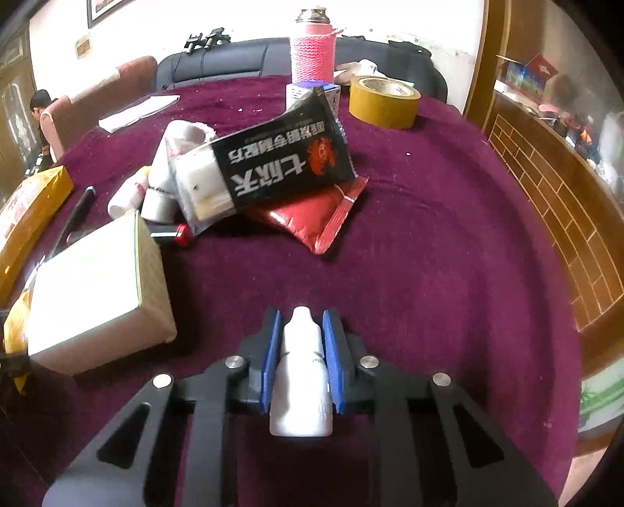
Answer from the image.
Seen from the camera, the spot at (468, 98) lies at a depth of 95.1 cm.
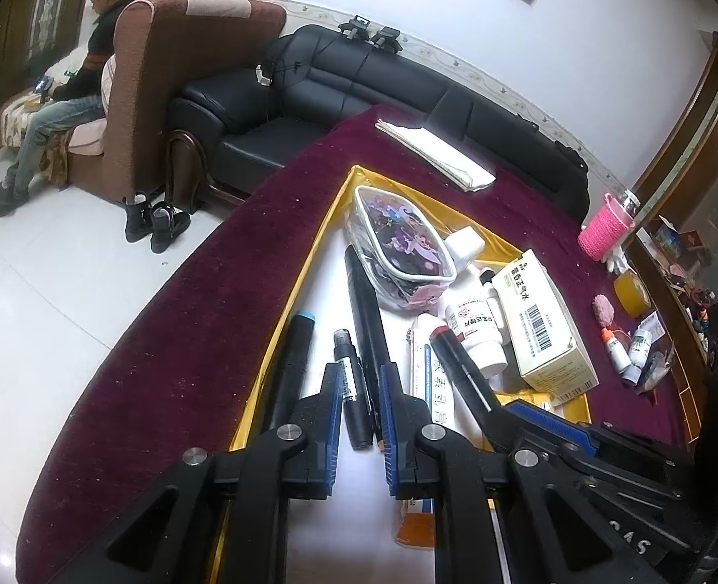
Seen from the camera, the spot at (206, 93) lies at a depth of 85.0 cm.
